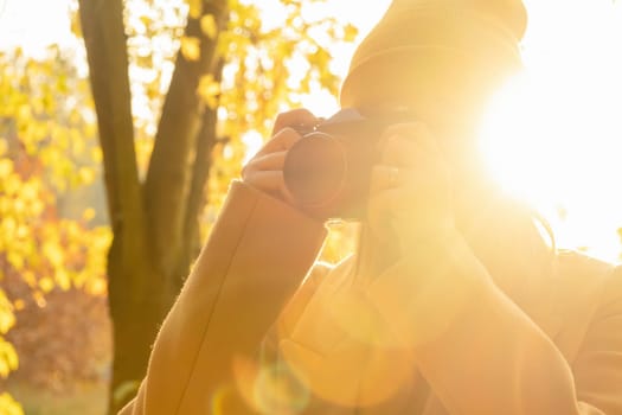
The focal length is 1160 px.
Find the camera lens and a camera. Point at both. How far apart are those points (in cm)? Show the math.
Camera lens: pixel (315, 170), depth: about 104.5 cm
Camera: pixel (338, 163), depth: about 103.0 cm
Gap across the image: about 2.1 cm
Depth gap = 104.5 - 103.0 = 1.5 cm
Total distance = sqrt(gap across the image^2 + depth gap^2) = sqrt(2.1^2 + 1.5^2) = 2.6 cm
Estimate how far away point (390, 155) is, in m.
1.018
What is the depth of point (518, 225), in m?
1.064
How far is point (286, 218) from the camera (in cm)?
109.3
